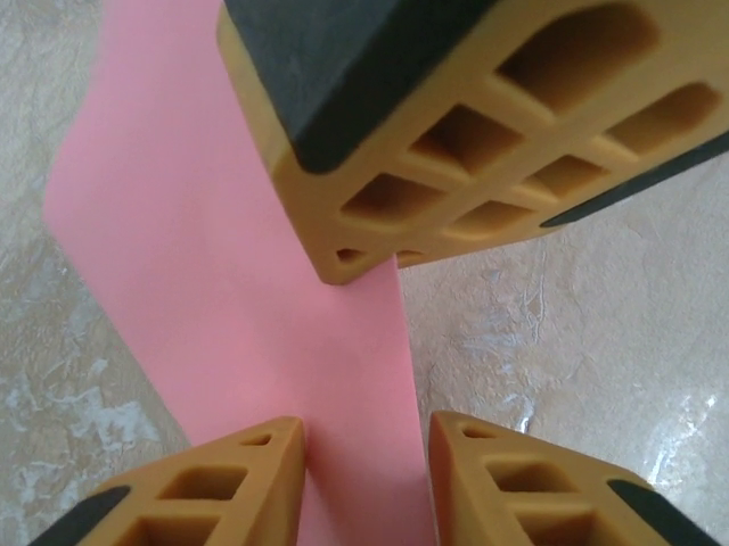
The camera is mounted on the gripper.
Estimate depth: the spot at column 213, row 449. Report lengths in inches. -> 3.0 in
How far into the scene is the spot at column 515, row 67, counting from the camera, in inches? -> 1.5 in
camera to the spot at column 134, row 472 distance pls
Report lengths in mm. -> 69 mm
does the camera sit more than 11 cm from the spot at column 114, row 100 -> yes
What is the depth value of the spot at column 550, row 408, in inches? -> 4.6 in
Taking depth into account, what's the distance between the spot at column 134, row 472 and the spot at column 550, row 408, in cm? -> 9.9 cm
